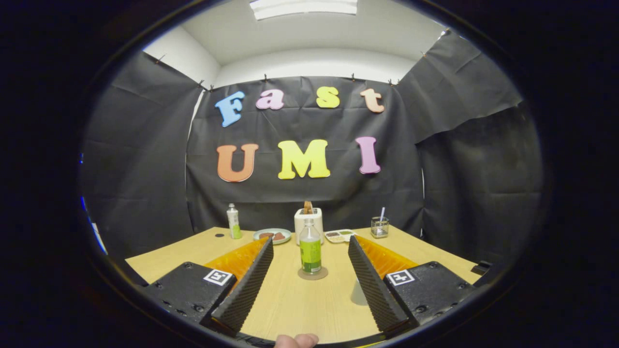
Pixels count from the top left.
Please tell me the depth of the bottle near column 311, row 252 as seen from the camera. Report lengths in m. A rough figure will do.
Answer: 0.38 m
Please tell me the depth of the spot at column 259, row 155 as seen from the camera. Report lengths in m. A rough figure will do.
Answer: 0.99 m
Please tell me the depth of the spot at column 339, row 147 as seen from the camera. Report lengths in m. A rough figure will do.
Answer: 1.03 m
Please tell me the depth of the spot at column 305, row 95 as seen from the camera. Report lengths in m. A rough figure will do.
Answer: 1.05 m
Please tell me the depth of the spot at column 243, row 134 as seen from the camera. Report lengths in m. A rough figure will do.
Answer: 1.00 m
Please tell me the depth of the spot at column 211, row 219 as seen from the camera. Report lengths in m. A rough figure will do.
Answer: 0.87 m
